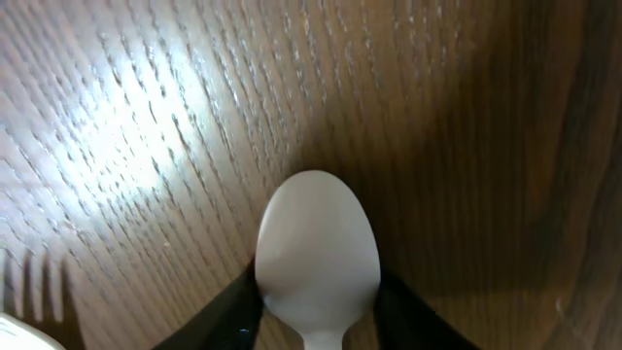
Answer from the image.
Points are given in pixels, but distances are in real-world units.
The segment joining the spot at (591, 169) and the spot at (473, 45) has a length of five centimetres.
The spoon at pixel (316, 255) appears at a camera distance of eight centimetres.
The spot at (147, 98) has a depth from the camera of seven centimetres.
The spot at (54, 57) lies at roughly seven centimetres from the camera.
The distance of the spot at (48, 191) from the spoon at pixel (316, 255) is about seven centimetres.
